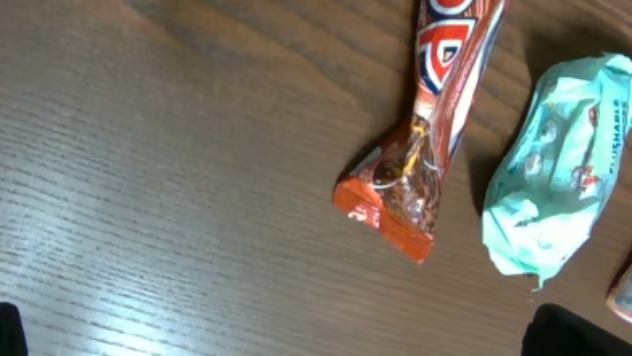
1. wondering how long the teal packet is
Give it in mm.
113 millimetres
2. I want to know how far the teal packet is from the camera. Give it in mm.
243 millimetres
